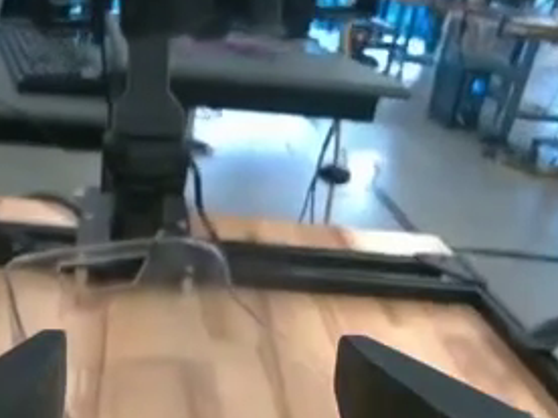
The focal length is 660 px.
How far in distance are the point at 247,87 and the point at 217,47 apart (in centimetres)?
16.4

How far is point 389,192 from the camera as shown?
3.694m

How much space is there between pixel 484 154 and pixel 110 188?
443.2cm

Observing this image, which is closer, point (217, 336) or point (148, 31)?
point (148, 31)

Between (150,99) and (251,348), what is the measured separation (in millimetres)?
244

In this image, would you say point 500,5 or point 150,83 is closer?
point 150,83

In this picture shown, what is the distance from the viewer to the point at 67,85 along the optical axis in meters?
1.028

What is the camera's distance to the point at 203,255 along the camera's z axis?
2.139 ft

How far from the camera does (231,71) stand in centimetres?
99.8

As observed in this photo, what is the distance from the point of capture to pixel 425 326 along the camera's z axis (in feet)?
2.248

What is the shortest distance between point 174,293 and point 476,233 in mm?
2893

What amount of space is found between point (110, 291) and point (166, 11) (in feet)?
1.222

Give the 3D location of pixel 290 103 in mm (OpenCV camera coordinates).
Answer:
(12, -160, 1037)

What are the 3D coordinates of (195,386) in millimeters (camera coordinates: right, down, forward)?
(-67, 142, 515)

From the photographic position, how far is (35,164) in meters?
0.959

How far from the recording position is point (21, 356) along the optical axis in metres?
0.087

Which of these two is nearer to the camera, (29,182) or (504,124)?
(29,182)

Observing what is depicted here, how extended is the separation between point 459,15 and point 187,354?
14.844 feet

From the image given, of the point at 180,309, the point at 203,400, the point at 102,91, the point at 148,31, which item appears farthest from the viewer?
the point at 102,91

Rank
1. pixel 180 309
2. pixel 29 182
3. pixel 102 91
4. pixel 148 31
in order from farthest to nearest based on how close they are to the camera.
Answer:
pixel 102 91, pixel 29 182, pixel 180 309, pixel 148 31

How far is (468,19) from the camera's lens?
467.6cm

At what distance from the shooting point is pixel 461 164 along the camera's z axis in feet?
14.543

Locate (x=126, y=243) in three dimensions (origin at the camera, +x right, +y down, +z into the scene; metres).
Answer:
(-0.148, 0.033, 0.622)
